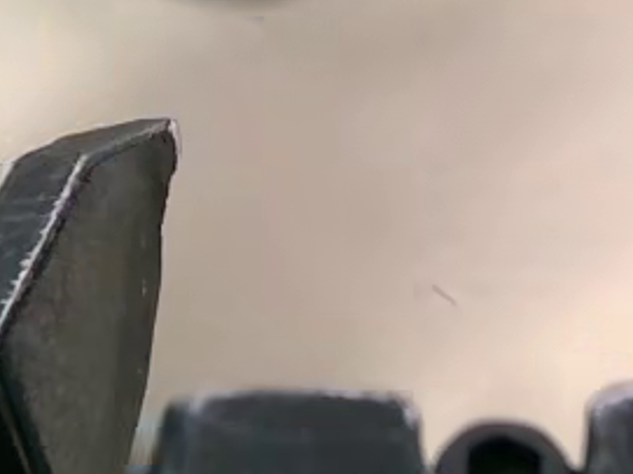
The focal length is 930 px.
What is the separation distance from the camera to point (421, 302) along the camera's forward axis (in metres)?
0.205

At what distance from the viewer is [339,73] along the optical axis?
0.743 feet

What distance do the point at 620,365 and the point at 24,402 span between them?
15.3 centimetres

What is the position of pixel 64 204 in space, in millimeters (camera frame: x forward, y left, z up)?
(74, 19, 3)

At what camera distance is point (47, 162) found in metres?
0.080

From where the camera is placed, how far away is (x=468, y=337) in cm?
20.0

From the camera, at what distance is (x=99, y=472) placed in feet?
0.253

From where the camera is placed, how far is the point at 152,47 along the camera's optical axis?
0.236 meters

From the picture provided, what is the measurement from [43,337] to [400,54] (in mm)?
172

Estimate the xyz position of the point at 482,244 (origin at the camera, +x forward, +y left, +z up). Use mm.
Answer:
(207, -37, -1)

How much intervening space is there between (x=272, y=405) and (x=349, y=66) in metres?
0.181

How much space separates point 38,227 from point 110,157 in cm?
1.5

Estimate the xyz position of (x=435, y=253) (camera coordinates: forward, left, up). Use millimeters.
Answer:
(208, -27, -3)

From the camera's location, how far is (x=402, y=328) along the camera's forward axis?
8.00 inches

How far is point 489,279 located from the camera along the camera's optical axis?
0.204 meters

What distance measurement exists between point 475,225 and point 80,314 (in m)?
0.146

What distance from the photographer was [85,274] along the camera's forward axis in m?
0.075
